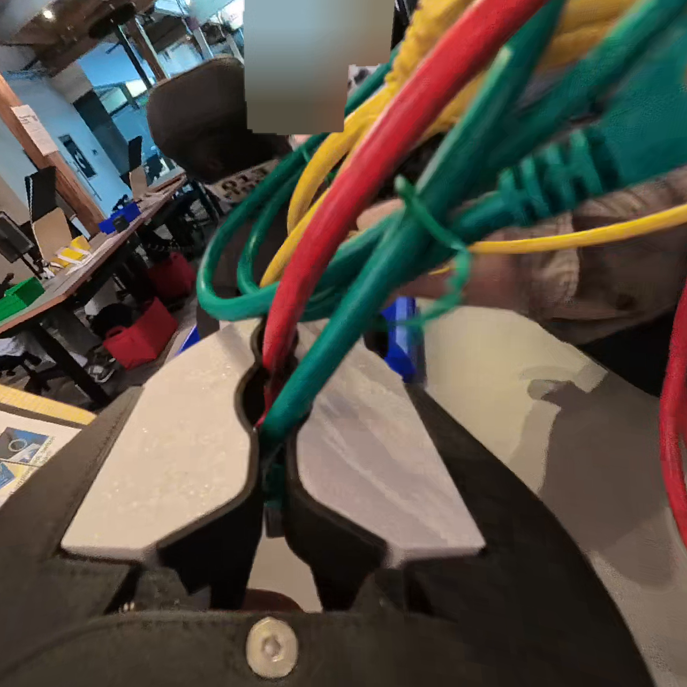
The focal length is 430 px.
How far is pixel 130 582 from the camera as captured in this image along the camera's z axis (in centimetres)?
5.5

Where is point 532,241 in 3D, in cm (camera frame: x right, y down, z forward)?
(8.2, -4.6, 21.6)

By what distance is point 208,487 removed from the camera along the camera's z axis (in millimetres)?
69

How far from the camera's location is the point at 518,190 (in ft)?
0.22

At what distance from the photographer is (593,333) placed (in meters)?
0.38

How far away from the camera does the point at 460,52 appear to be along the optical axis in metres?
0.06

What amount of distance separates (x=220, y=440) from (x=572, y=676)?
0.06 m

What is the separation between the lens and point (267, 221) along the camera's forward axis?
0.15 meters

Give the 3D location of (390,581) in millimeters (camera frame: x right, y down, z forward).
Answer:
(5, 32, 60)

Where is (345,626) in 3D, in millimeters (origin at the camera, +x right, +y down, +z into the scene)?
(-1, 33, 51)

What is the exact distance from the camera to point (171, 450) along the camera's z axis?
0.07 m

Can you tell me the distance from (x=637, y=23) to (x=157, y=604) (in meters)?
0.10

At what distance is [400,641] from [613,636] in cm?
2.8

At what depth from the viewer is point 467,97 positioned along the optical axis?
8.6 centimetres

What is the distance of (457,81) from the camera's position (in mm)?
71
